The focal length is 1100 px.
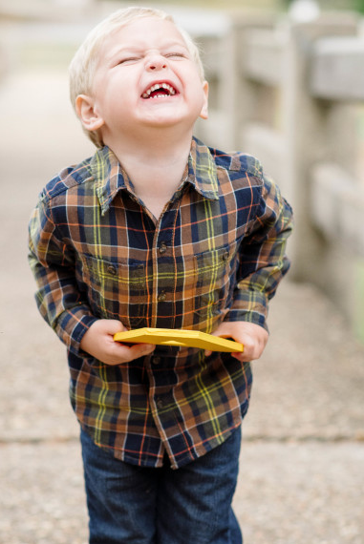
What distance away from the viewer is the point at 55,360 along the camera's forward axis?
384cm

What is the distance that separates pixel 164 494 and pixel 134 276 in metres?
0.40

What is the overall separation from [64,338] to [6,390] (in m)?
1.77

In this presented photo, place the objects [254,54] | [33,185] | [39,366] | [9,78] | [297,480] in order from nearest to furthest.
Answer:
[297,480], [39,366], [254,54], [33,185], [9,78]

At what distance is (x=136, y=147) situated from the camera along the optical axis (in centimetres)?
179

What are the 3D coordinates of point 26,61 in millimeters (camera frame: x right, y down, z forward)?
(-3829, -5179, 26811)

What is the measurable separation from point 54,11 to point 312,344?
154ft

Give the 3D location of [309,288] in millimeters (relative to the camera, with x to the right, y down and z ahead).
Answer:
(560, 73, 4847)

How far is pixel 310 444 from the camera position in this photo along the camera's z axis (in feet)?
10.2

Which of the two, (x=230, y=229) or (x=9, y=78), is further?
(x=9, y=78)

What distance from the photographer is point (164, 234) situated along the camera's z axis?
1.78 meters

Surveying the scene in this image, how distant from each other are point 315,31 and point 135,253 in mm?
3054

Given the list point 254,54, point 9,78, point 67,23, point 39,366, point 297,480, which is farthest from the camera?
point 67,23

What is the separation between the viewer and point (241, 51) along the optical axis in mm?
5887

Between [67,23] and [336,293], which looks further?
[67,23]

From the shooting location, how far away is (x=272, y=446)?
3098 mm

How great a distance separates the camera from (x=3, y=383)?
3.61m

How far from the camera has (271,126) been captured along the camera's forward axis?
20.2ft

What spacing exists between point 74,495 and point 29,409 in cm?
64

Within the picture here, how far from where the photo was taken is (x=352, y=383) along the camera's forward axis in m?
3.61

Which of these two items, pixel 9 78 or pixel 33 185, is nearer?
pixel 33 185

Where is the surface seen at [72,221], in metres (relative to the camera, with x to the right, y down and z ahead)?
(-0.18, -0.08, 1.79)

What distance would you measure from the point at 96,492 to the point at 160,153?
59cm
